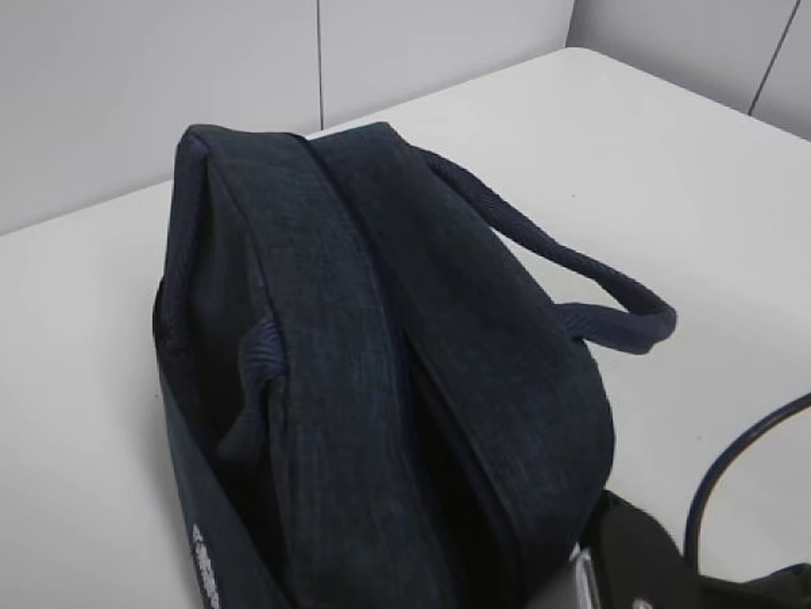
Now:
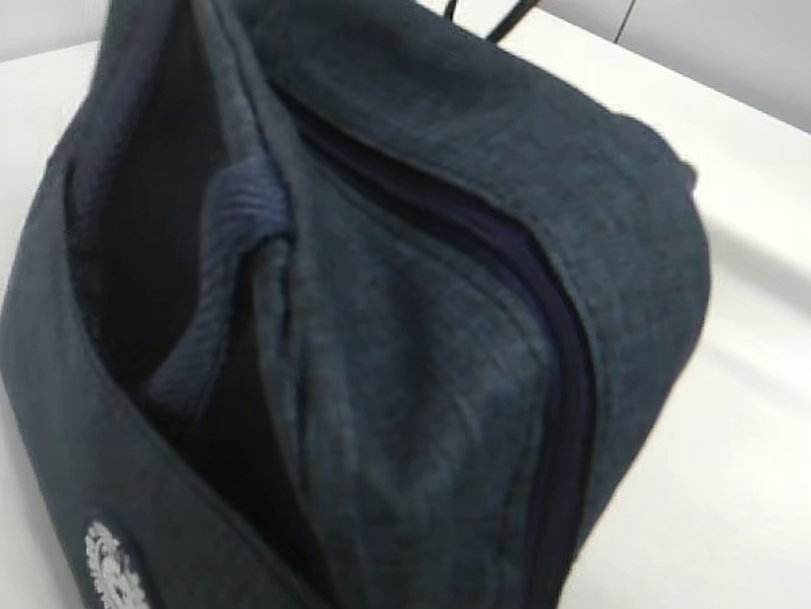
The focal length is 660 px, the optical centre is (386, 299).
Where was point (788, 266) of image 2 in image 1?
out of view
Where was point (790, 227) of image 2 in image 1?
out of view
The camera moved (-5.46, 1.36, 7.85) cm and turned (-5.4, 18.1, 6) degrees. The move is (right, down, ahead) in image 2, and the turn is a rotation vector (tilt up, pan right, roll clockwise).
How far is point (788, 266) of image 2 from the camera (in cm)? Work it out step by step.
Match in image 1: out of view, so can't triangulate
Depth ≈ 35.6 cm
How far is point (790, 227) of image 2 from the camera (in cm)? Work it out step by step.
Match in image 1: out of view, so can't triangulate
Depth ≈ 37.7 cm
